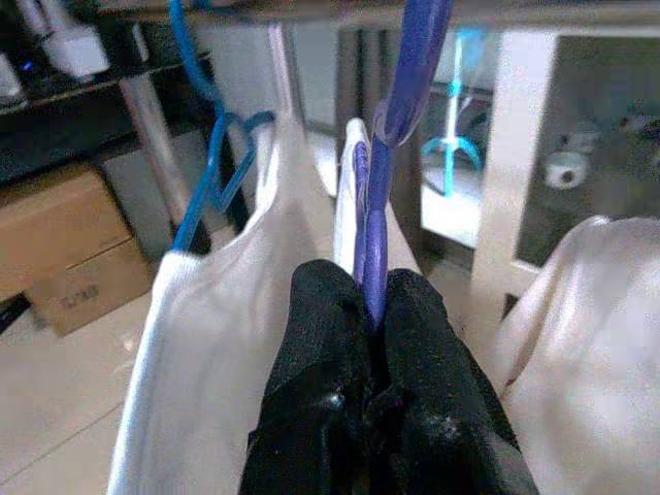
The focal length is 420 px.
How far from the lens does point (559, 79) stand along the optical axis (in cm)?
52.7

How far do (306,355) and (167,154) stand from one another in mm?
355

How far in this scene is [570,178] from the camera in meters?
0.641

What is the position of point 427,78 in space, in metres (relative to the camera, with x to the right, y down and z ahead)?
(0.016, -0.027, 0.067)

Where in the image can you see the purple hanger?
(397, 124)

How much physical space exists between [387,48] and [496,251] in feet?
1.876

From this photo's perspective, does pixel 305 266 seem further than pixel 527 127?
No

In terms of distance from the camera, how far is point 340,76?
1.057 meters

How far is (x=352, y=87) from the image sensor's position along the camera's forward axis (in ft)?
3.460

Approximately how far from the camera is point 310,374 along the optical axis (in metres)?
0.061

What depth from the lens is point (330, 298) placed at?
0.075 metres

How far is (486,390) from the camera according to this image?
65 mm

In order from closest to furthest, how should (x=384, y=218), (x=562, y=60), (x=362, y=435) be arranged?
(x=362, y=435)
(x=384, y=218)
(x=562, y=60)

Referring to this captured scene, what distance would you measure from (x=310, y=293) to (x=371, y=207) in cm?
2.1

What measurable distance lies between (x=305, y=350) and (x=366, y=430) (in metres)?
0.015

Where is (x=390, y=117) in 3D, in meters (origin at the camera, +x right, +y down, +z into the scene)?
(0.011, -0.023, 0.074)

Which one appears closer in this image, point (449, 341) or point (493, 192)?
point (449, 341)

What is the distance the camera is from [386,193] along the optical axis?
0.081m
